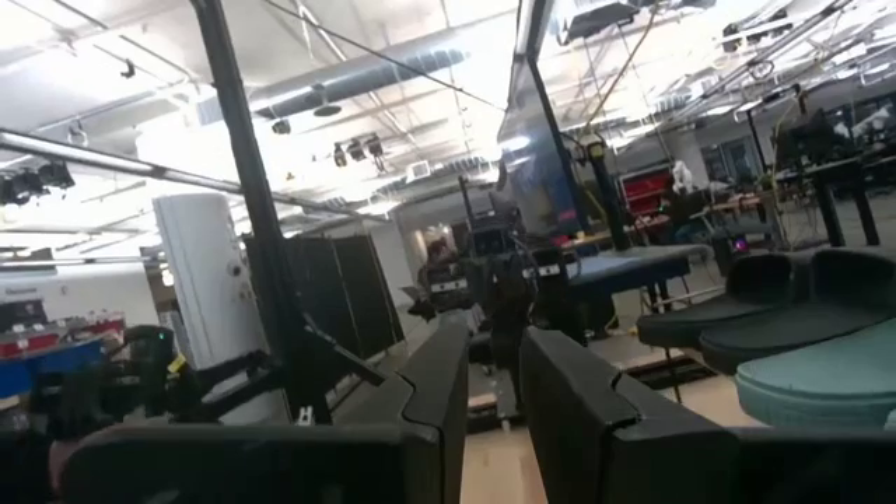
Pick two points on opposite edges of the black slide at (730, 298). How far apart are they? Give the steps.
Real size ~ 15.2 cm
Edge pixels: (639, 340), (805, 264)
Size in the image = sqrt((805 - 639)**2 + (340 - 264)**2) = 183 px
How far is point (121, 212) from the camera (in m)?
4.27
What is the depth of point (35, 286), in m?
4.02
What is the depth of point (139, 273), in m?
4.44
